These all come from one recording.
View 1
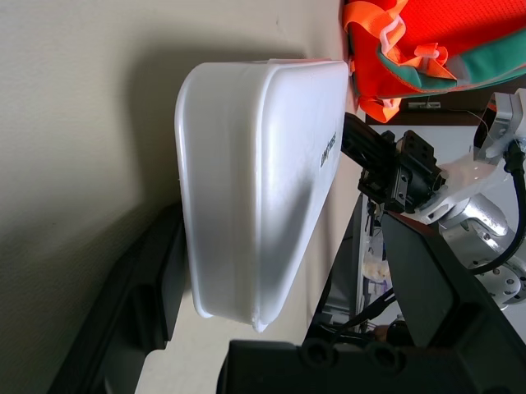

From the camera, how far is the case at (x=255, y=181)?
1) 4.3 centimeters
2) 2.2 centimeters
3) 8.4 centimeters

3

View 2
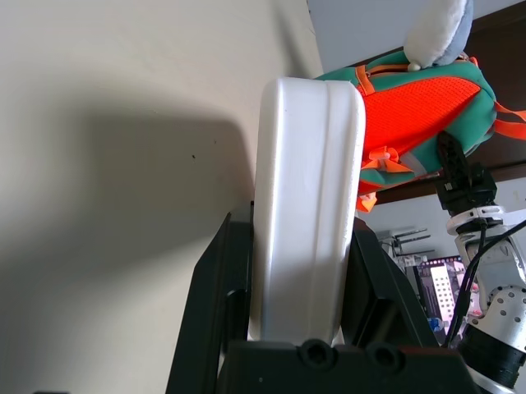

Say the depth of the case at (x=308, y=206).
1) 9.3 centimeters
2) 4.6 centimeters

1

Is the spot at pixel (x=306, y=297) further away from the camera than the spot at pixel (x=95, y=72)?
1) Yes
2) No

2

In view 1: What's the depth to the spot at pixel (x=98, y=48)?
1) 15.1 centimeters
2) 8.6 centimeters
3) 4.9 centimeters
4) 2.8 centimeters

2

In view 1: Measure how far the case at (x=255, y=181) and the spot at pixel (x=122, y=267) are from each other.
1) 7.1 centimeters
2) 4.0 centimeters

2

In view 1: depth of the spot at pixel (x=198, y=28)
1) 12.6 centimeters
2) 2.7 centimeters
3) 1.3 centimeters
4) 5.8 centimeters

1

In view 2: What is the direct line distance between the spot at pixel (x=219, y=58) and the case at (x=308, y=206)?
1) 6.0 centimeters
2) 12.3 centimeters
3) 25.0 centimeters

3

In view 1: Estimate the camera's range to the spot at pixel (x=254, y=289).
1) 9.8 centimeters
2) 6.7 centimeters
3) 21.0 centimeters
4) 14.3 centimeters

1

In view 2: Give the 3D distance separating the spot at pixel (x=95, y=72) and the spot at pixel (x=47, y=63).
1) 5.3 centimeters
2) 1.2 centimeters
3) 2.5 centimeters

3

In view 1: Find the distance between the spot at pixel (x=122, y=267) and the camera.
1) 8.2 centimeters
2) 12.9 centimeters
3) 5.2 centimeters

1

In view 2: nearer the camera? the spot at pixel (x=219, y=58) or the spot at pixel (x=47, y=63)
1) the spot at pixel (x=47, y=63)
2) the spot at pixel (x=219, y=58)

1

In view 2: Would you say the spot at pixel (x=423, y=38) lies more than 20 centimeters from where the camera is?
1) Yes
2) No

1

